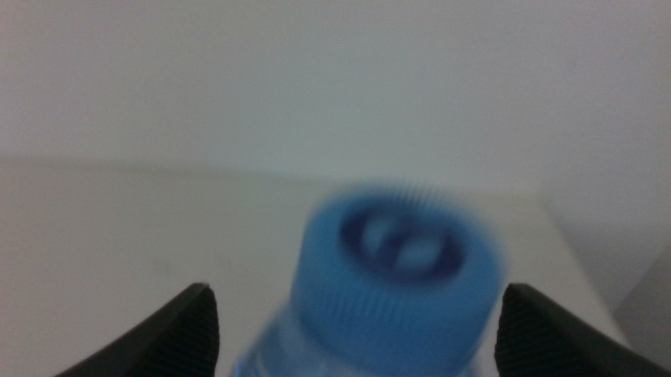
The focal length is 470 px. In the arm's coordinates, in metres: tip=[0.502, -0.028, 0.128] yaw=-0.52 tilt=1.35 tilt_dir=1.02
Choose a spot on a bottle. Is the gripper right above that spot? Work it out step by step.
Bottle: pixel (383, 315)
Where the gripper would land: below the image
Error right in the image ≈ 0.032 m
Error up in the image ≈ 0.097 m
Image right, in the arm's axes = (cos(yaw), sin(yaw)) = (cos(-0.52), sin(-0.52)) = (0.868, -0.497)
Image up, in the arm's axes = (-sin(yaw), cos(yaw)) = (0.497, 0.868)
Move = error right × image right + error up × image up = 0.032 × (0.868, -0.497) + 0.097 × (0.497, 0.868) = (0.076, 0.068) m
Goal = tip + move = (0.502, -0.028) + (0.076, 0.068) = (0.578, 0.040) m
Distance to move = √(0.076² + 0.068²) = 0.102 m
Lined up (within 0.02 m)? 0.102 ≥ 0.02, so no
